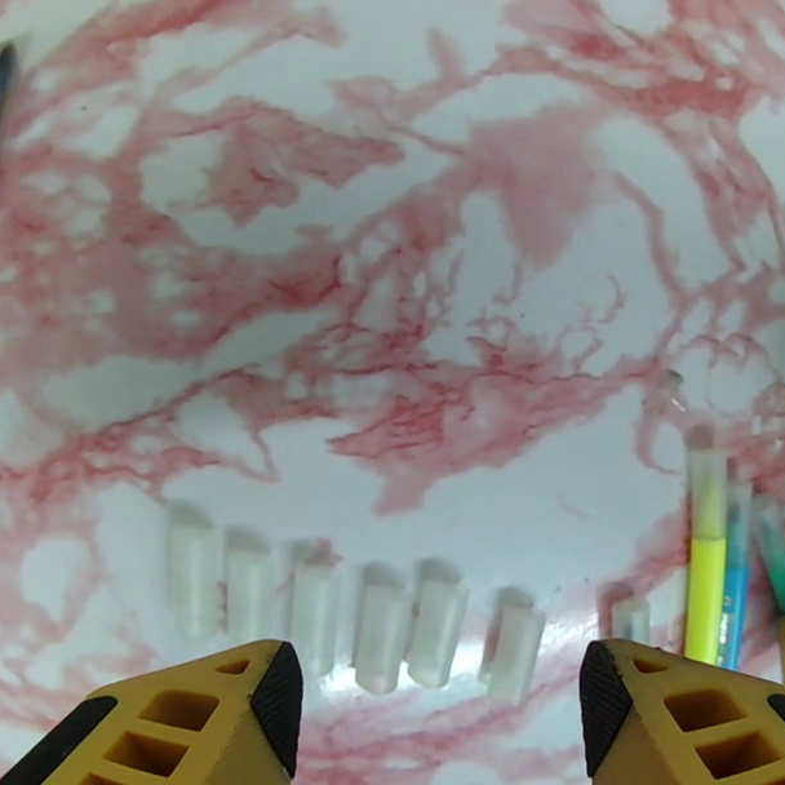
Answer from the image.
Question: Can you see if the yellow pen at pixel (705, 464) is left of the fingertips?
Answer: No.

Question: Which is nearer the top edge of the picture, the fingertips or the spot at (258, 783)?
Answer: The fingertips.

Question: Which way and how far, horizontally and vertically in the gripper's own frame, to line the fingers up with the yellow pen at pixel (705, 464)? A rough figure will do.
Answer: Right 10 cm, down 3 cm.

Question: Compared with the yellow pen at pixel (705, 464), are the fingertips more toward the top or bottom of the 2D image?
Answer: Bottom.

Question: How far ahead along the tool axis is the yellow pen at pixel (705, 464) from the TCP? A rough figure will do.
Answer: About 10 cm.

